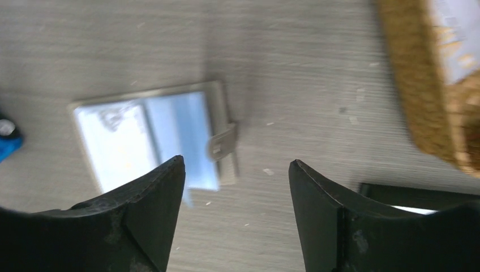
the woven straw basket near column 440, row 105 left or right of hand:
right
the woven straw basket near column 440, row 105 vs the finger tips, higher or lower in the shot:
higher
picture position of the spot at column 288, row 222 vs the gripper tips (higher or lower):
lower
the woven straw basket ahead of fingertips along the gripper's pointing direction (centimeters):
3.9
